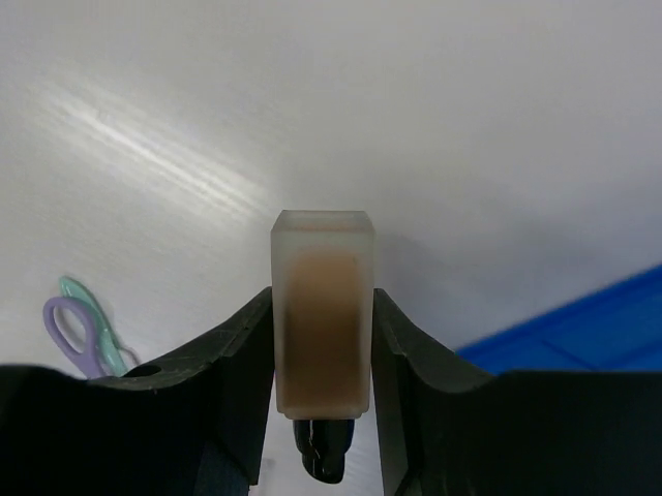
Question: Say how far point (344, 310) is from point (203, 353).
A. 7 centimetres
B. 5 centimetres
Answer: B.

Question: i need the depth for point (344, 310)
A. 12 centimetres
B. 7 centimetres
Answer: A.

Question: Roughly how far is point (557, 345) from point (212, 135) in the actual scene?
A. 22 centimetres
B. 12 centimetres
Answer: A.

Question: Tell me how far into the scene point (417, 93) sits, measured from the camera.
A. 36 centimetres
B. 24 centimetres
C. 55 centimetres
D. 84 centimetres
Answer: B.

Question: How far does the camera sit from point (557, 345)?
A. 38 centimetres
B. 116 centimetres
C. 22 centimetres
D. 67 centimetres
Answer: C.

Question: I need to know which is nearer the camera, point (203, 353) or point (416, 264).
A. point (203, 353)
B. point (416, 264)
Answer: A.

